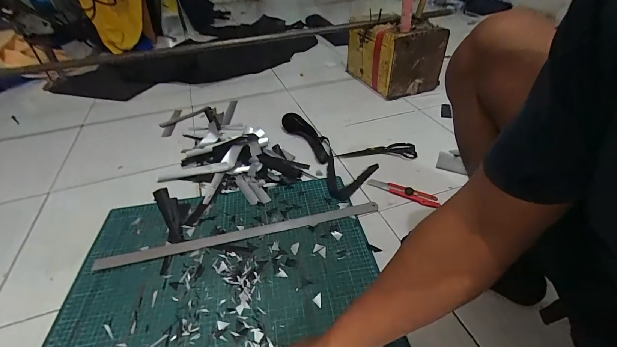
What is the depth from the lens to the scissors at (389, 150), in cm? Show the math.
Edge pixels: (336, 154), (417, 156)
True size parallel to the image plane ≈ 24.4 cm
Size in pixels = sqrt((417 - 336)^2 + (156 - 154)^2) = 81 px
Focal length ≈ 300 px
Distance from the camera = focal length * true size / size in pixels = 300 * 24.4 / 81 = 90.4 cm
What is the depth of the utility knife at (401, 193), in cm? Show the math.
Edge pixels: (368, 180), (440, 204)
True size parallel to the image plane ≈ 19.2 cm
Size in pixels = sqrt((440 - 368)^2 + (204 - 180)^2) = 76 px
Distance from the camera = focal length * true size / size in pixels = 300 * 19.2 / 76 = 75.8 cm
